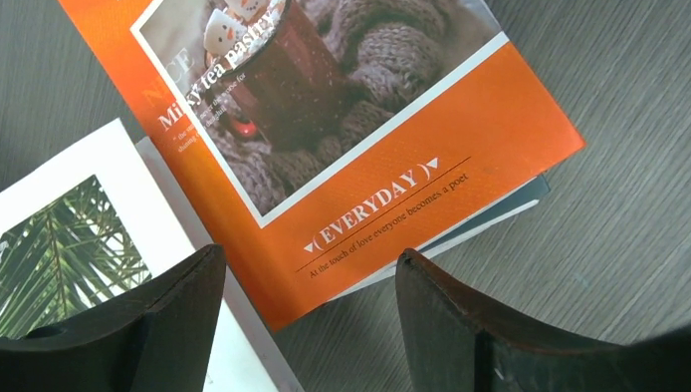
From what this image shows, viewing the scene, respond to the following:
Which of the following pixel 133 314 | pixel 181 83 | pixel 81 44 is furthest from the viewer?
pixel 81 44

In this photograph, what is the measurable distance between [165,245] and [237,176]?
5.6cm

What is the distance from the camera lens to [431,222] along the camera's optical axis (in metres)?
0.20

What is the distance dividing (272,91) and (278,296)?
106 mm

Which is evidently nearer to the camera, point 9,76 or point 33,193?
point 33,193

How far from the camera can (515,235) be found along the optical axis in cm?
24.3

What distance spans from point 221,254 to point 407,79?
10.8 centimetres

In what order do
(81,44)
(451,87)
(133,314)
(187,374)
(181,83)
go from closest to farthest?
(133,314) → (187,374) → (451,87) → (181,83) → (81,44)

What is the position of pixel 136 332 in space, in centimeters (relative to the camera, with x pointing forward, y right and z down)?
(7.7, -3.9, 2.5)

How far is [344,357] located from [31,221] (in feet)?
0.67

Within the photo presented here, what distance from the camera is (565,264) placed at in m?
0.24

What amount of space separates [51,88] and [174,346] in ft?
1.22

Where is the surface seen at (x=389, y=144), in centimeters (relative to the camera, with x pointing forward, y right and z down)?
(19.8, 2.0, -2.3)

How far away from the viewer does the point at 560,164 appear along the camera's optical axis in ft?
0.76

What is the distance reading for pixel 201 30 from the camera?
220 millimetres

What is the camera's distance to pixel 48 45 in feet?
1.18

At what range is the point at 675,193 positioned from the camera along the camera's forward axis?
214 mm

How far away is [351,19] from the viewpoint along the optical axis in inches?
7.62

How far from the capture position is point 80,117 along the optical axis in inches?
14.03

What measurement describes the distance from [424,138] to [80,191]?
0.519ft

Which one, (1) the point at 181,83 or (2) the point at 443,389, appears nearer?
(2) the point at 443,389

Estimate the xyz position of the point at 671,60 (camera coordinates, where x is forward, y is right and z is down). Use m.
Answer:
(0.208, 0.150, -0.062)

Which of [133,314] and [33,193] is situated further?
[33,193]
